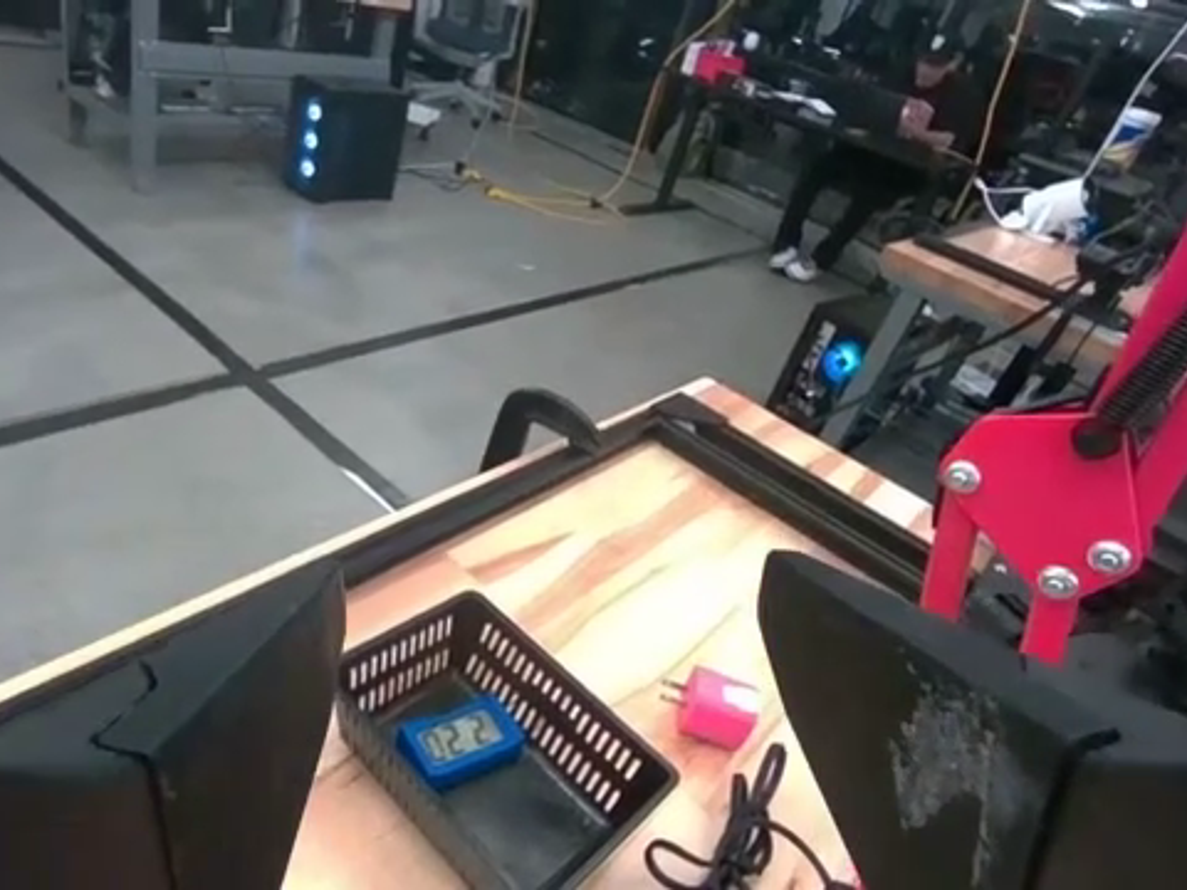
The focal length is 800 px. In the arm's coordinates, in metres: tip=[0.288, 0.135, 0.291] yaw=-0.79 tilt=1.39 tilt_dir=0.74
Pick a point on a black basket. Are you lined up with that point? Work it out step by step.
Black basket: pixel (547, 822)
Going straight down, the gripper lands: below the picture
Offset right in the picture ~ 0.091 m
Offset up in the picture ~ 0.173 m
Picture right, in the arm's axes = (cos(yaw), sin(yaw)) = (cos(-0.79), sin(-0.79)) = (0.704, -0.710)
Picture up, in the arm's axes = (-sin(yaw), cos(yaw)) = (0.710, 0.704)
Move = offset right * picture right + offset up * picture up = 0.091 * (0.704, -0.710) + 0.173 * (0.710, 0.704) = (0.187, 0.057) m
Target = tip + move = (0.288, 0.135) + (0.187, 0.057) = (0.475, 0.192) m
Length of the move = sqrt(0.187**2 + 0.057**2) = 0.195 m
Lined up (within 0.02 m)? 0.195 >= 0.02, so no
